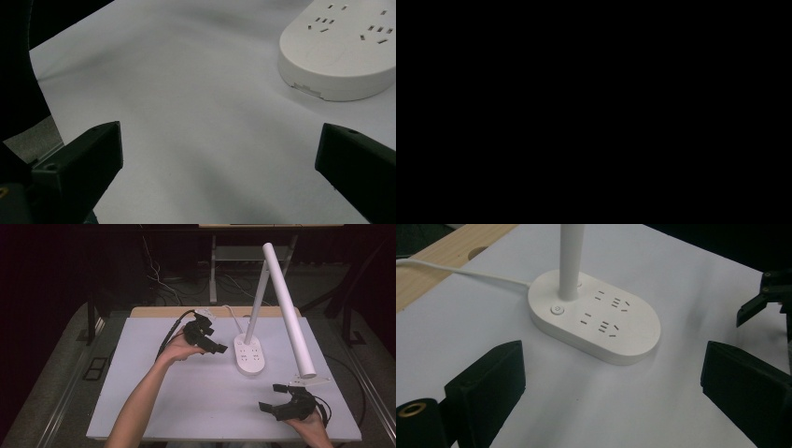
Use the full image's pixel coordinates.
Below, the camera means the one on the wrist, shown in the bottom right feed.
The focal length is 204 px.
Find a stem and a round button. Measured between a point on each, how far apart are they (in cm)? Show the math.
Stem: at (568, 261), depth ≈ 21.0 cm
Round button: at (556, 310), depth ≈ 24.8 cm
Difference across the image ≈ 5.0 cm
Depth difference = 24.8 - 21.0 = 3.8 cm
Distance = √(difference across the image² + depth difference²) = √(5.0² + 3.8²) = 6.3 cm
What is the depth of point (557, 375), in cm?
24.1
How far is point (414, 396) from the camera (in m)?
0.207
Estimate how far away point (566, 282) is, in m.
0.234
